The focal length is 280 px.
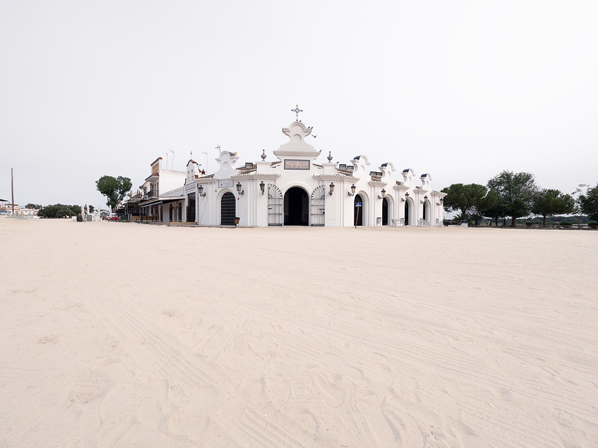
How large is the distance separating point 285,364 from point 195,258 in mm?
5416

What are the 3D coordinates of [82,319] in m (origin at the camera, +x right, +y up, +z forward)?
(-2.53, -1.12, 3.21)

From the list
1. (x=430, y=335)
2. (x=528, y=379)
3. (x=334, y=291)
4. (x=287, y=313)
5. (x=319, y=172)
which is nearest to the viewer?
(x=528, y=379)

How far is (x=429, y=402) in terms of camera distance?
1.88m

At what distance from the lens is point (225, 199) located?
2447cm

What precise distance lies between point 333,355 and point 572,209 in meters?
45.4

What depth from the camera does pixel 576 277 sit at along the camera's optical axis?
16.7ft

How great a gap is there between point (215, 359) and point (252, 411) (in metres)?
0.73

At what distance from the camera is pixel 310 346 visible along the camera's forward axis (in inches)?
104

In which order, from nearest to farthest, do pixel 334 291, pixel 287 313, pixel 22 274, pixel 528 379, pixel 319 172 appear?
1. pixel 528 379
2. pixel 287 313
3. pixel 334 291
4. pixel 22 274
5. pixel 319 172

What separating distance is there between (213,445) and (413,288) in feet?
12.1

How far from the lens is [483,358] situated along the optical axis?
7.89 feet

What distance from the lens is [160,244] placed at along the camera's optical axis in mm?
10242

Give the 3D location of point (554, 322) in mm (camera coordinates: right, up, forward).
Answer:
(2873, -1111, 3092)

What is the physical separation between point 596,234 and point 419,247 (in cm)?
1922

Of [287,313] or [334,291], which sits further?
[334,291]

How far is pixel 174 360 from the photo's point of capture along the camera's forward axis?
239cm

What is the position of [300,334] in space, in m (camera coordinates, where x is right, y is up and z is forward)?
(0.02, -1.15, 2.88)

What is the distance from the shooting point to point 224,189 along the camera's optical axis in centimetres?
2406

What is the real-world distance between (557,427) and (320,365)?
1533 millimetres

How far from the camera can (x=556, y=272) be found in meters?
5.45

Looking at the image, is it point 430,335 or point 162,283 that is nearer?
point 430,335

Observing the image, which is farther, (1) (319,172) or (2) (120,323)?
(1) (319,172)
